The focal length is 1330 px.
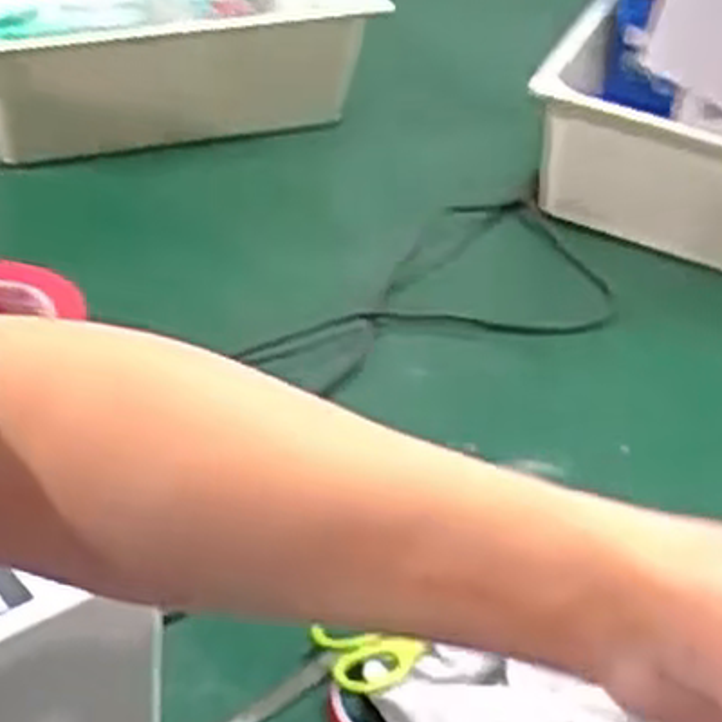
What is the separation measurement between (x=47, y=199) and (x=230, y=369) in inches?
33.58

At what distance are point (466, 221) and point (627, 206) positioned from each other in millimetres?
126

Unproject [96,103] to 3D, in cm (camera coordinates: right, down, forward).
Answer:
(-22.2, -21.5, 110.8)

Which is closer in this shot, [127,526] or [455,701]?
[127,526]

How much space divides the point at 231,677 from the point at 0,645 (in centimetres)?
20.8

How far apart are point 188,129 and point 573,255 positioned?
341 millimetres

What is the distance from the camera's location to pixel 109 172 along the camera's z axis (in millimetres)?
1137

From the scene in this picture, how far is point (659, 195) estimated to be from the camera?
1063 millimetres

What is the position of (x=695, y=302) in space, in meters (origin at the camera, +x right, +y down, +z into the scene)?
(0.255, -0.044, 1.058)

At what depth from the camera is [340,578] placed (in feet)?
1.119

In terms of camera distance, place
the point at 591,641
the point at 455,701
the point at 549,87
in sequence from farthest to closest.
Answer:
the point at 549,87, the point at 455,701, the point at 591,641

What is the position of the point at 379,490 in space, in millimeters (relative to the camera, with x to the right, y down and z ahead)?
(5, 33, 337)

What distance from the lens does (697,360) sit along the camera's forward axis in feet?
3.394

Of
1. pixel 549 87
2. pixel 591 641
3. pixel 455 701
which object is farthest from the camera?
pixel 549 87

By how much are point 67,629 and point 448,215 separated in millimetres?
642

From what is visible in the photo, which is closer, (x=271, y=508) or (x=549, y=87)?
(x=271, y=508)

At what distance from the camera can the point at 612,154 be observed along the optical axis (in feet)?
3.450

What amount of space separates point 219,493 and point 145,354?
0.044m

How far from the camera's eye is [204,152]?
1147 mm

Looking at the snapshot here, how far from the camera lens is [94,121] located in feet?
3.660

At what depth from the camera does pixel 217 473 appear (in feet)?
1.131

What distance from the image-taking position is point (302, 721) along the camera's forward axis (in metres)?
0.684

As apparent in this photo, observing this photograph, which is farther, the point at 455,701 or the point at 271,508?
the point at 455,701
